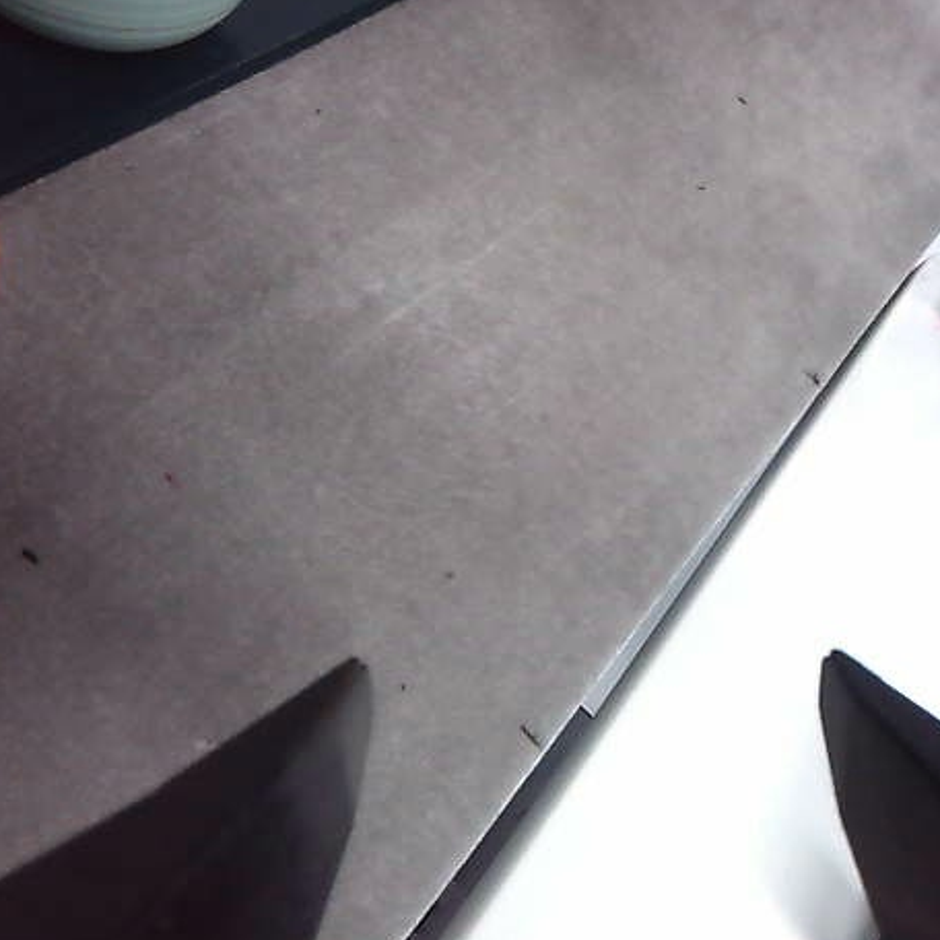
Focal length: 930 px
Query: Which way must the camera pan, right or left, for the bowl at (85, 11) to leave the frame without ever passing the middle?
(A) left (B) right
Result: B
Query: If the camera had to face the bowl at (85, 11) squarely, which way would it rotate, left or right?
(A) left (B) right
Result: A
